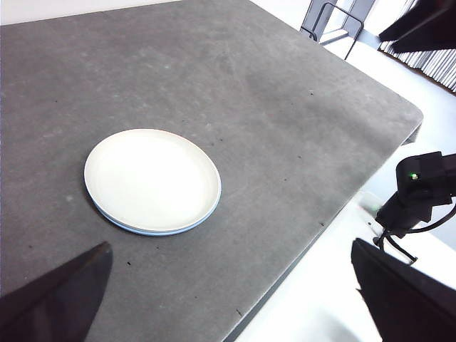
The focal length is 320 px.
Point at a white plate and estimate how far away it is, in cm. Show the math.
Position in the image: (151, 179)
Edge pixels: (85, 182), (221, 182)
Span in pixels = 221 − 85 = 136 px
Real span ≈ 21.0 cm
Distance = focal length × real span / span in pixels = 320 × 21.0 / 136 = 49.4 cm
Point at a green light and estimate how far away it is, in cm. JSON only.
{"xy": [414, 176], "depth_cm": 51.2}
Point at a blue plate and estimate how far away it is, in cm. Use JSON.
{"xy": [170, 232], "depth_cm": 47.1}
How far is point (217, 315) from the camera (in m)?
0.42
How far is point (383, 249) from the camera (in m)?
0.56
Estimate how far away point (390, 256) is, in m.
0.10
